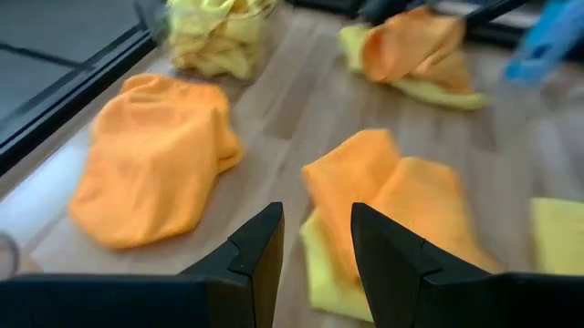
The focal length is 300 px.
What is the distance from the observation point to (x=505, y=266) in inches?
11.27

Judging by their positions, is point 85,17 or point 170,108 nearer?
point 170,108

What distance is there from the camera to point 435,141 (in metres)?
0.391

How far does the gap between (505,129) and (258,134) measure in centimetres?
34.7

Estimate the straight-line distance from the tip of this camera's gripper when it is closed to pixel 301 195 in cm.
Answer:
21.5

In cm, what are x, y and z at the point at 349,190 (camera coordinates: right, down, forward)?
(5.0, 2.1, 26.6)

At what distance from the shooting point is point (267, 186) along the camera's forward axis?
330 mm

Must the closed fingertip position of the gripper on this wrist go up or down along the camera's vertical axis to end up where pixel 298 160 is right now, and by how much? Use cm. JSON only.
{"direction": "up", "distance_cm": 2.7}

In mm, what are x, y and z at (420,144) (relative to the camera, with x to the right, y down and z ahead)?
(165, -30, 385)

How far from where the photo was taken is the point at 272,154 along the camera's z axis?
1.179 ft

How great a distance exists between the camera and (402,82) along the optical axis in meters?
0.434

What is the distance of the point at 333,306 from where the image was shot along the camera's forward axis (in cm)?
24.2

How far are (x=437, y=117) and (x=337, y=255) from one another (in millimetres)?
279

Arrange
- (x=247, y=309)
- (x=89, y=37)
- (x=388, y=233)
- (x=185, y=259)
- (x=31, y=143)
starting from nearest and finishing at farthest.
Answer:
(x=247, y=309), (x=388, y=233), (x=185, y=259), (x=31, y=143), (x=89, y=37)

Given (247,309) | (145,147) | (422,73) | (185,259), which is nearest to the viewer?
(247,309)

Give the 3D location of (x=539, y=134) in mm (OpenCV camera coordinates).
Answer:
(347, -46, 413)

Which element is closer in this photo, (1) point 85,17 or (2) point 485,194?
(2) point 485,194

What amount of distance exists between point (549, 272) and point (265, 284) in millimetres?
324

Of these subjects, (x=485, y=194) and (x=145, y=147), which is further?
(x=485, y=194)

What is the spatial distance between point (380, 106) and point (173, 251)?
0.329 m

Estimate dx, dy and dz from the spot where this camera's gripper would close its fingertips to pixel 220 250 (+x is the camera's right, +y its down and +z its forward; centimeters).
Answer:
(-2.7, 0.0, -4.0)

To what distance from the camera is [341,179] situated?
0.276 meters

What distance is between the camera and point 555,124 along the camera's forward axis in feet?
1.404

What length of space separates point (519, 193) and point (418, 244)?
35.9 cm

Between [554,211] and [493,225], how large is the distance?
0.054 metres

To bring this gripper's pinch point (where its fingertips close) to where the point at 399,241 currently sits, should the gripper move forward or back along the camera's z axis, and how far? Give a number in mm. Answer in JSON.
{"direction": "back", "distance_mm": 36}

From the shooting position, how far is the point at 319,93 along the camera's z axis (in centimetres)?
44.0
